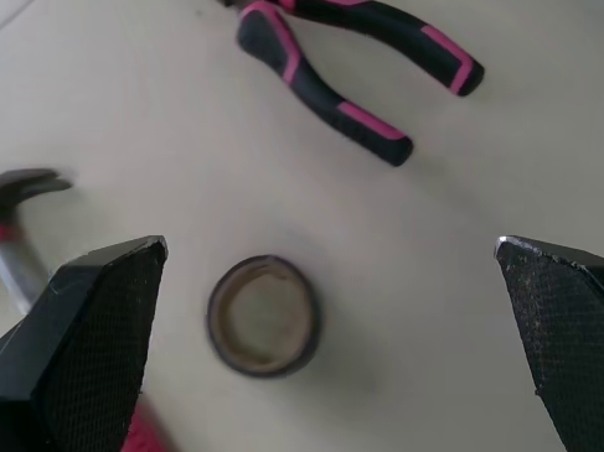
- Can you tell me whether pixel <284, 214> or pixel <526, 312> is closer to the camera? Answer in a sentence.
- Between pixel <284, 214> and pixel <526, 312>, the one closer to the camera is pixel <526, 312>.
- Tell me how far it is between pixel <290, 337> and pixel <526, 312>. In m, please. Tell me briefly.
- Measured point to point, pixel <290, 337> and pixel <526, 312> are 0.096m apart.
- Work out how far pixel <91, 437> is from the camera's viewpoint. In m, please. Answer in a sentence.
- From the look of it, pixel <91, 437> is 0.067m from the camera.
- What is the depth value of pixel <380, 29>, in m? Tell me briefly.
- Measured from the camera, pixel <380, 29> is 0.203m away.
- Less than 0.074m from the camera: is that where pixel <290, 337> is? (Y/N)
- N
- What distance separates pixel <11, 176> from the camera, in m? Tell me briefly.
- The distance from the camera to pixel <11, 176> is 0.201m.
- What's the distance from my viewpoint to pixel <216, 52>, in m? Tell me briefly.
- Measured from the camera, pixel <216, 52> is 0.217m away.
- Taking depth into account, what's the distance between pixel <284, 214> and pixel <91, 437>, in m? Tell me briefly.
- Pixel <284, 214> and pixel <91, 437> are 0.127m apart.
